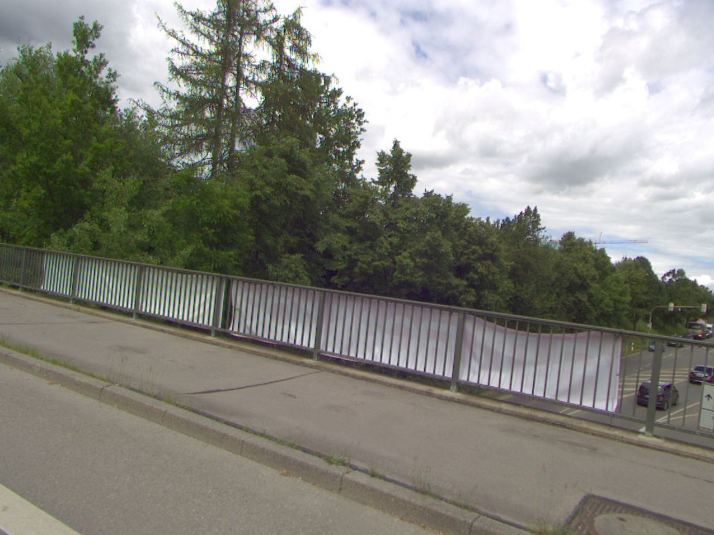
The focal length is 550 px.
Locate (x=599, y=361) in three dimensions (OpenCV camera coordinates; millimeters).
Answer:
(2616, 975, 5743)

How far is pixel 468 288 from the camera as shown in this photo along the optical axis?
33768mm

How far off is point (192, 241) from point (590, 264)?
3949 cm

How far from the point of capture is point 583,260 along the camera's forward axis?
48081 millimetres

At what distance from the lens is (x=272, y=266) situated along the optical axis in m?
21.9

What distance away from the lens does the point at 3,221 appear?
56.9ft

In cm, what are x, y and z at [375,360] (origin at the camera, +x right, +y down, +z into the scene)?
(26, 121, 741)

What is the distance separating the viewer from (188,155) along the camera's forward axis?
928 inches

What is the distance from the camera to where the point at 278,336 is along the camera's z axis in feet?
28.1

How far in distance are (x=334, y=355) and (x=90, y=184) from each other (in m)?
13.9

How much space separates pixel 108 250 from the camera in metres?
15.8

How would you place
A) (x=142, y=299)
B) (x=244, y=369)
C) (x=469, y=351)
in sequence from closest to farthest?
(x=469, y=351), (x=244, y=369), (x=142, y=299)

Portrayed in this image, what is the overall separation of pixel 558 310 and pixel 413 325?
42.4m

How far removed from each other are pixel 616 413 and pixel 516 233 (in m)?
36.3

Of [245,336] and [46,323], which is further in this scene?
[46,323]

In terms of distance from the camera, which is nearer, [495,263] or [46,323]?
[46,323]

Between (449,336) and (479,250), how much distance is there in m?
27.4

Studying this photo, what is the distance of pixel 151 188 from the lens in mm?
21173

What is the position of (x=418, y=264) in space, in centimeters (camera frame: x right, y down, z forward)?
(301, -12, 2652)

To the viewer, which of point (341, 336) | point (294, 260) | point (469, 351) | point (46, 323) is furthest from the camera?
point (294, 260)

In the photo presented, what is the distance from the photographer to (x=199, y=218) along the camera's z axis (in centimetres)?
1784

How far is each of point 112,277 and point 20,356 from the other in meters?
4.45
